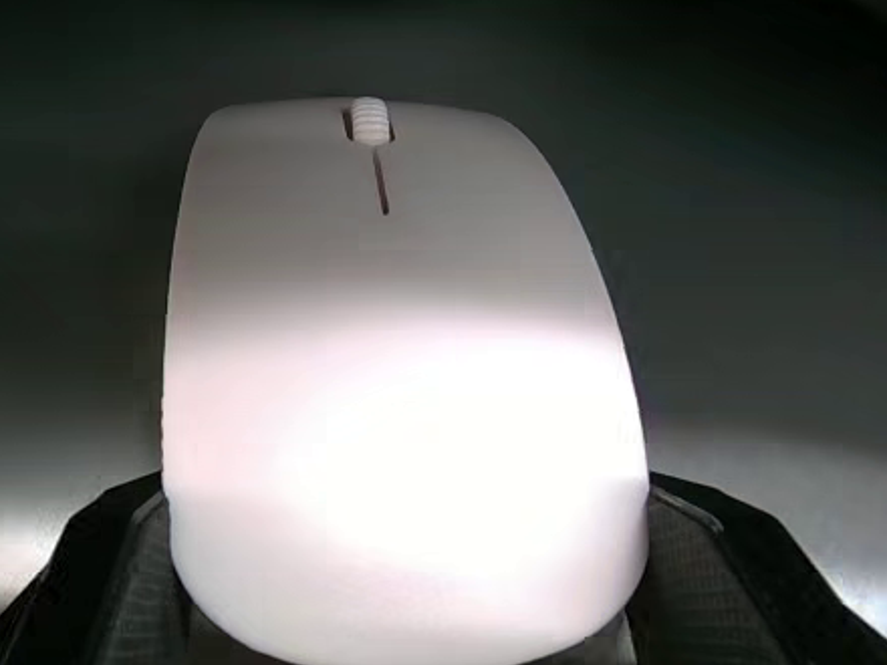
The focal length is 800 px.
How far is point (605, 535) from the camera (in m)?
0.08
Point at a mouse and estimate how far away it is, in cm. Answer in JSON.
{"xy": [404, 472], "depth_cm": 8.4}
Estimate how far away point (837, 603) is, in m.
0.07
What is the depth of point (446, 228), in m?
0.11
